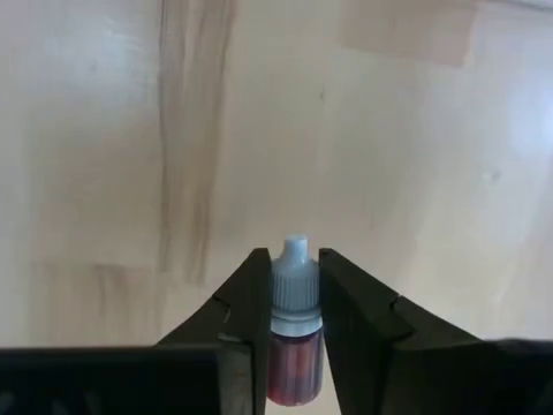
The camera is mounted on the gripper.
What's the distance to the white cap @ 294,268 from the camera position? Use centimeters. About 9.9 cm
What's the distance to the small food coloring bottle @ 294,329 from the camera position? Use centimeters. About 9.9 cm
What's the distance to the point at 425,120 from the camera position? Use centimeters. About 12.7 cm
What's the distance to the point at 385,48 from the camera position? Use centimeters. About 11.8 cm
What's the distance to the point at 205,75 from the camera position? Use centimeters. About 11.2 cm
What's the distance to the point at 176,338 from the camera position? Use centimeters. About 6.1 cm
